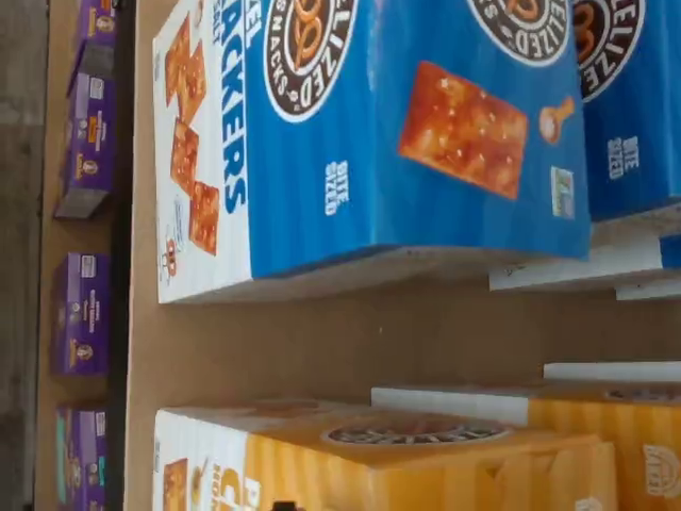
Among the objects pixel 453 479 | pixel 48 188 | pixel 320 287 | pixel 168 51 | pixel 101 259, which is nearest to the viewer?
pixel 453 479

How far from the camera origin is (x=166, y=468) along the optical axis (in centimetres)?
28.8

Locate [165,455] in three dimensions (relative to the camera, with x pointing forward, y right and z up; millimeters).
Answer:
(293, -84, -85)

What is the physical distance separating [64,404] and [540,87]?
85.5 centimetres

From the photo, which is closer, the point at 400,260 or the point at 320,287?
the point at 400,260

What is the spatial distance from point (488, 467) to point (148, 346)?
224 millimetres

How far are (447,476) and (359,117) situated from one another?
8.5cm

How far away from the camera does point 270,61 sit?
205 millimetres

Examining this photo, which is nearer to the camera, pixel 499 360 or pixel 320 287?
pixel 320 287

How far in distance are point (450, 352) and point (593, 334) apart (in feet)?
0.43

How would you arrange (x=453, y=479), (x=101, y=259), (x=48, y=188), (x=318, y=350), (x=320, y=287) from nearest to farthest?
1. (x=453, y=479)
2. (x=320, y=287)
3. (x=318, y=350)
4. (x=101, y=259)
5. (x=48, y=188)

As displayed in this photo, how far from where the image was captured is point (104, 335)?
0.74 meters

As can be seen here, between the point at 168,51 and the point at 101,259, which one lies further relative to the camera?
the point at 101,259

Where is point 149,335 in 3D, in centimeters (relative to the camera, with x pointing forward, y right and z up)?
(32.5, -10.1, -3.5)

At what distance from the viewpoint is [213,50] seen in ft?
0.83

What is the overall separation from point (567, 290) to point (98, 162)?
0.56 m

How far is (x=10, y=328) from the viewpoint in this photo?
938 mm

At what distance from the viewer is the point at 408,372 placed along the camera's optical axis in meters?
0.40

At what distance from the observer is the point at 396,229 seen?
0.484 feet

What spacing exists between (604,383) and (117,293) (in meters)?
0.26

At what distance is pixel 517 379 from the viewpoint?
1.438 feet

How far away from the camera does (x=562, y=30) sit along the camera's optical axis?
17.9 cm

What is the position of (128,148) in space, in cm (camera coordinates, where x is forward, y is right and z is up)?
(35.5, -12.2, 6.5)
